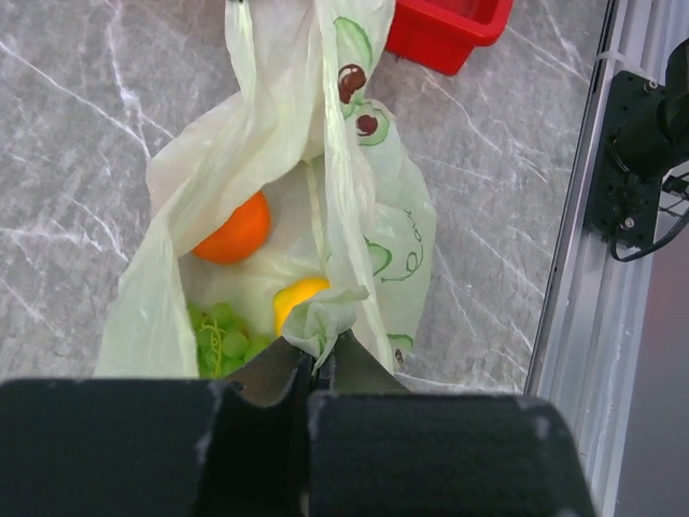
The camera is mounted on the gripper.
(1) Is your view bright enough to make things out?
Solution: Yes, the scene is evenly lit and easy to make out.
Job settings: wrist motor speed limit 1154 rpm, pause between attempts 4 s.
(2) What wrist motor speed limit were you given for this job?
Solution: 1154 rpm
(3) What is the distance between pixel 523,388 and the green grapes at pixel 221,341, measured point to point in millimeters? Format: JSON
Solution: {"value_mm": 263}
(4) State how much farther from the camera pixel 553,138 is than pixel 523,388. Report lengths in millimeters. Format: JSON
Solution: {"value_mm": 70}
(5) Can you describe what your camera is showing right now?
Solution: My gripper is at an open, pale green plastic bag holding green grapes, an orange item and a yellow item, on a grey marbled surface with a metal rail to the right.
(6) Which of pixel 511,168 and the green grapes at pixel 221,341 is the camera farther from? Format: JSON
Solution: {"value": "pixel 511,168"}
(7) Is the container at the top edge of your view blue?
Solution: No, the container at the top edge is red.
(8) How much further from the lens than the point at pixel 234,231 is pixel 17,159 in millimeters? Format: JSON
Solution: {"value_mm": 53}
